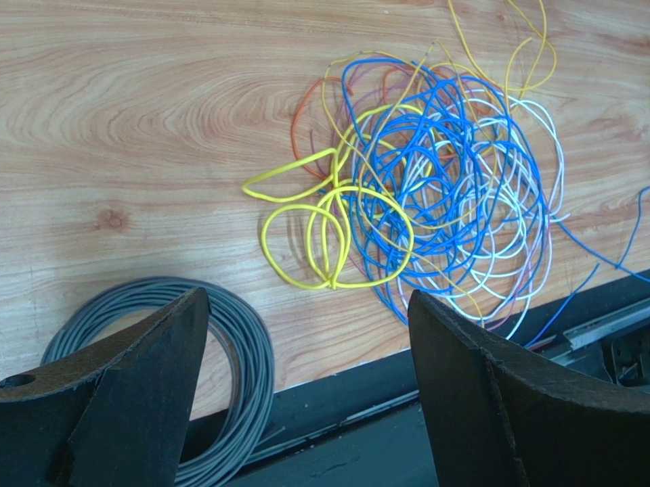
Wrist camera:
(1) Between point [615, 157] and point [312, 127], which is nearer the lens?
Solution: Point [312, 127].
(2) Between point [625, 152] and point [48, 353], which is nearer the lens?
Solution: Point [48, 353].
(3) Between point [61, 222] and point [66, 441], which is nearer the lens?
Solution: Point [66, 441].
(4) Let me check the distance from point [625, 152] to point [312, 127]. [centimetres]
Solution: 38.6 centimeters.
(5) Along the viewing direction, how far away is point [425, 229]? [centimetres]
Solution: 33.0 centimeters.
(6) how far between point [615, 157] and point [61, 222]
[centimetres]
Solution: 51.6 centimeters.
